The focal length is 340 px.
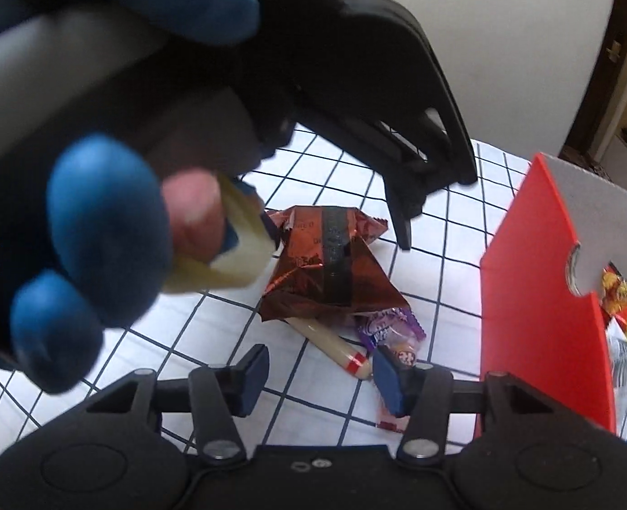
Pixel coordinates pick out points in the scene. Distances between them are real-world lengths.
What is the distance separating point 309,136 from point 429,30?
2.523 feet

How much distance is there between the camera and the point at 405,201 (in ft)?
0.49

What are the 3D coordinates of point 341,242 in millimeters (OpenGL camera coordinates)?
(15, 7, -181)

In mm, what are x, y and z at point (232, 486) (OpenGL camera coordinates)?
(-14, -38, -45)

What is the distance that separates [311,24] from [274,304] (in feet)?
0.45

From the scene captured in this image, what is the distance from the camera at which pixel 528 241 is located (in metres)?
0.17

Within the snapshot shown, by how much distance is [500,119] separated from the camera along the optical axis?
0.93 meters

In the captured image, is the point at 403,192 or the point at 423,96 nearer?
the point at 423,96

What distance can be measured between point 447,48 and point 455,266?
2.970 ft

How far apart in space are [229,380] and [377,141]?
9.9cm

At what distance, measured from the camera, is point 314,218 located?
194 millimetres

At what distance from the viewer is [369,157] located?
12.9 centimetres

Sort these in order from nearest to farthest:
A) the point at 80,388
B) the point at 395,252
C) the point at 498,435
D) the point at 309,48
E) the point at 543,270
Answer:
the point at 498,435 → the point at 309,48 → the point at 543,270 → the point at 80,388 → the point at 395,252

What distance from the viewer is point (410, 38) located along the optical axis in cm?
8.5

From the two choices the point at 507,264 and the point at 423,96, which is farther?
the point at 507,264

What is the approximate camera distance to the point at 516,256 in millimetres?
180

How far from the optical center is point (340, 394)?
0.584 feet

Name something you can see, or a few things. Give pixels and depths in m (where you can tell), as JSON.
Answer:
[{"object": "red box", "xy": [547, 281], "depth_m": 0.135}, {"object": "purple-wrapped candy", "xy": [388, 332], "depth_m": 0.193}, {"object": "pink wrapper", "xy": [391, 423]}, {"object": "copper-orange foil snack packet", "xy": [330, 263], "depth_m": 0.177}]
